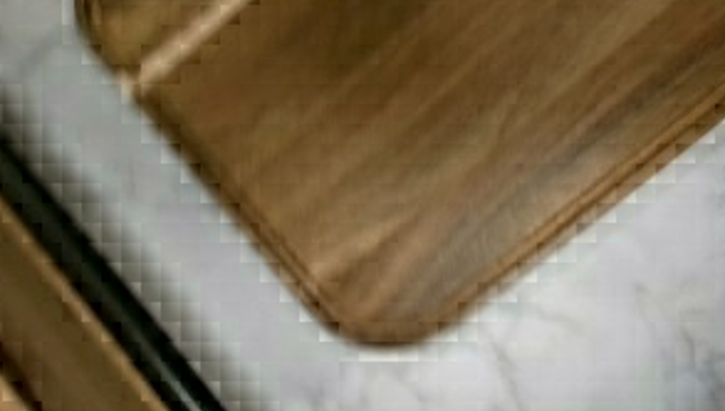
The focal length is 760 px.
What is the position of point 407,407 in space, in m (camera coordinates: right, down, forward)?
(0.025, 0.115, 0.440)

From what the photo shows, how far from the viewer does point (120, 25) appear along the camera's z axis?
449mm

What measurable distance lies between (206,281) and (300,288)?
2.44 inches

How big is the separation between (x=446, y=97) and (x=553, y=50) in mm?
63

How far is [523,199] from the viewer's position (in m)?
0.413

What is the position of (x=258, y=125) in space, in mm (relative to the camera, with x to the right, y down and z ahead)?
(-59, -46, 436)

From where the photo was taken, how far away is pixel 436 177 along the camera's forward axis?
42.0 centimetres

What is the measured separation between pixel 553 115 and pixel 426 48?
78mm

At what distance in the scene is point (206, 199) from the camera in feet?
1.494

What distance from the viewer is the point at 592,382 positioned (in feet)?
1.398

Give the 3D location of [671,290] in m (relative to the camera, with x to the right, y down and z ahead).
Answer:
(0.170, 0.047, 0.419)

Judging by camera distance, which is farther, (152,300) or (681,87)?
(152,300)

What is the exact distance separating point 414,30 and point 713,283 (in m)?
0.215

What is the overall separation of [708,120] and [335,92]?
20.2 cm

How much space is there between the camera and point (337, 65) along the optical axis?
0.428 metres

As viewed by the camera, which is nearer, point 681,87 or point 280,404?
point 681,87

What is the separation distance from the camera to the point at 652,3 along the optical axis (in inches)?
15.84

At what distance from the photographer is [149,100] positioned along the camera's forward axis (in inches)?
17.57

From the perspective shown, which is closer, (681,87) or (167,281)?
(681,87)

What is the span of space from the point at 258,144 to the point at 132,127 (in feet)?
0.275

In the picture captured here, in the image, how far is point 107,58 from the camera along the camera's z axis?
452mm
